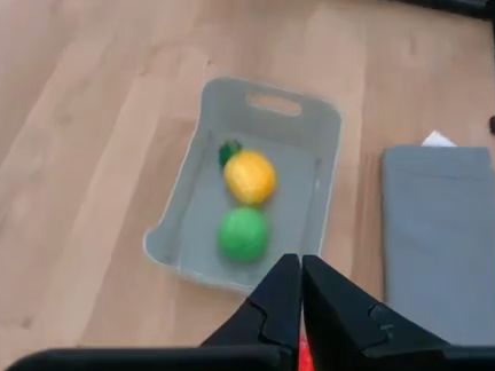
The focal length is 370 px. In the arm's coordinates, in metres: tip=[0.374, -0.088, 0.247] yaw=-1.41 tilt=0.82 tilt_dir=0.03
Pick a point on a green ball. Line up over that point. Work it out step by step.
Green ball: at (242, 228)
Spot straight below the gripper: (244, 353)
Error right in the picture: about -0.008 m
Error up in the picture: about 0.101 m
Picture right, in the arm's axes = (cos(yaw), sin(yaw)) = (cos(-1.41), sin(-1.41)) = (0.160, -0.987)
Picture up, in the arm's axes = (-sin(yaw), cos(yaw)) = (0.987, 0.160)
Move = error right * picture right + error up * picture up = -0.008 * (0.160, -0.987) + 0.101 * (0.987, 0.160) = (0.098, 0.024) m
Target = tip + move = (0.374, -0.088) + (0.098, 0.024) = (0.472, -0.064) m
Length of the move = sqrt(0.098^2 + 0.024^2) = 0.101 m
Lined up before the move (within 0.02 m)? 0.101 >= 0.02, so no
